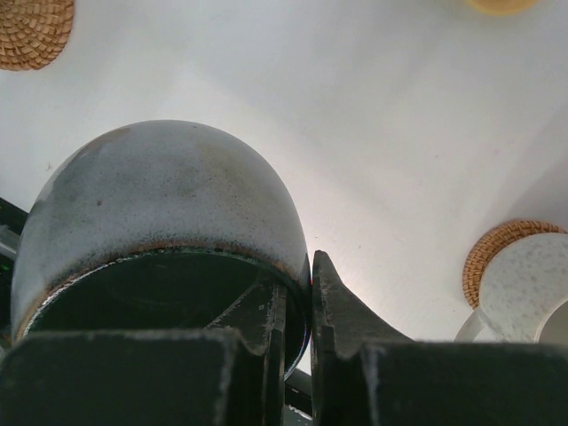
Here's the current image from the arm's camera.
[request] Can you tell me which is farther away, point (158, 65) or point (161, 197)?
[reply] point (158, 65)
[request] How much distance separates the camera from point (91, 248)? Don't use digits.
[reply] ninety-four millimetres
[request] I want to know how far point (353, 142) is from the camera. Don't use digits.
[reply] two hundred ninety-six millimetres
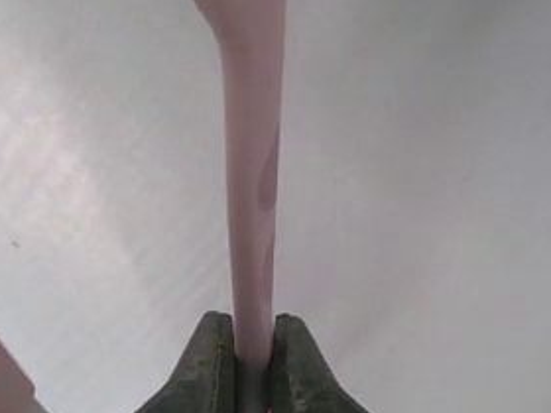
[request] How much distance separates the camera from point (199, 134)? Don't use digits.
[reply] one hundred eighty-two millimetres
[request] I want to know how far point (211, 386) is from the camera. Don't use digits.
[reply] one hundred five millimetres
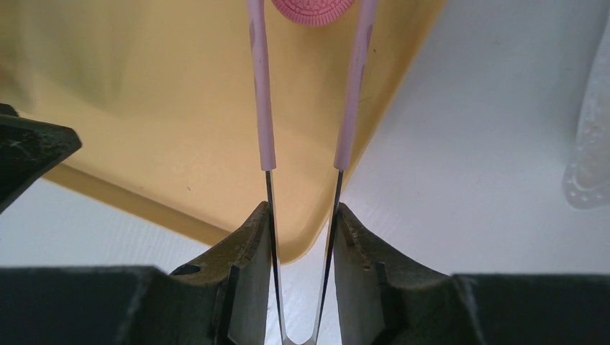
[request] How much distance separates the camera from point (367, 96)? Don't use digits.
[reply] one hundred seventy-eight millimetres
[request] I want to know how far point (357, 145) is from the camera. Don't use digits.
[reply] one hundred eighty-nine millimetres
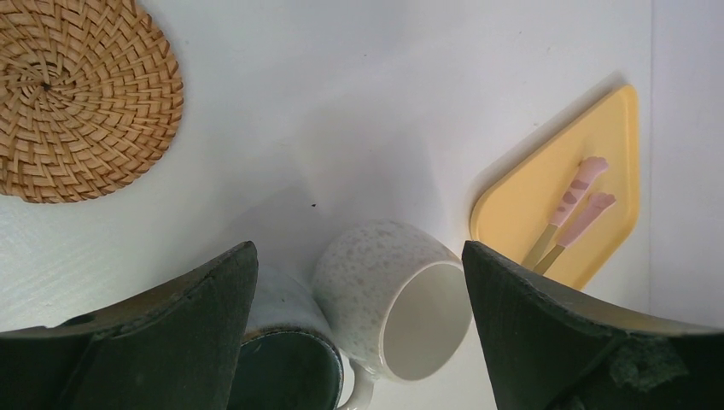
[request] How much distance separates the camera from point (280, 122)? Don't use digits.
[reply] two hundred twenty-six millimetres
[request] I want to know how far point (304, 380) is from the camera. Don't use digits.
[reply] one hundred seventy-five millimetres
